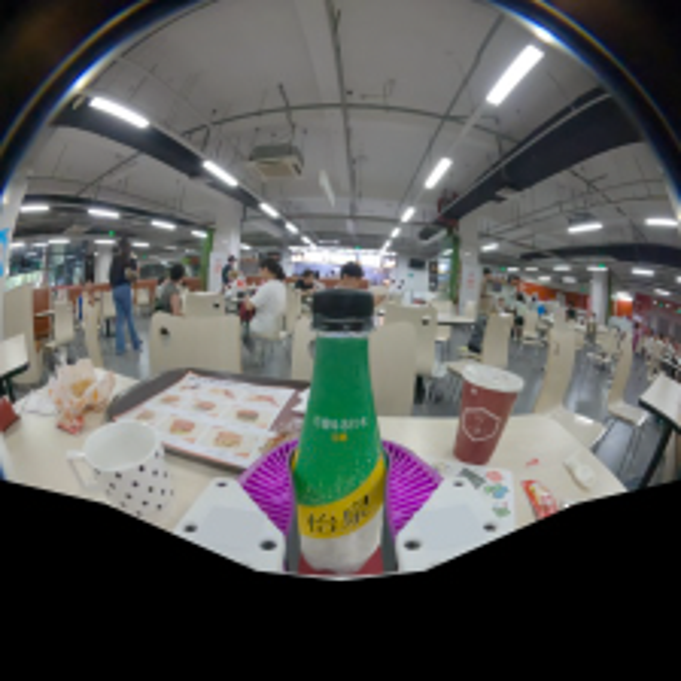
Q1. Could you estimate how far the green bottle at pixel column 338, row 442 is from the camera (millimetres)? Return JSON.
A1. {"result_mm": 102}

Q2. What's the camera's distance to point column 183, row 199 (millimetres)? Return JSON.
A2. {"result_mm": 5354}

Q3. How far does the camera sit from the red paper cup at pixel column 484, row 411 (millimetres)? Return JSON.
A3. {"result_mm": 284}

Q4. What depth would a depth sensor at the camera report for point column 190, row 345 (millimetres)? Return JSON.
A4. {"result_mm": 709}

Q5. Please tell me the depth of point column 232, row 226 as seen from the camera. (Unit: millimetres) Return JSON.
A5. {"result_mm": 6400}

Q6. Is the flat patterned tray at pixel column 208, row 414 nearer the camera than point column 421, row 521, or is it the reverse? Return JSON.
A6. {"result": "point column 421, row 521"}

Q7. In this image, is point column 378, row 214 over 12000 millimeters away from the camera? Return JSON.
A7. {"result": false}

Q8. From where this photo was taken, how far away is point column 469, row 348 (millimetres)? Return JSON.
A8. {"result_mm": 2296}

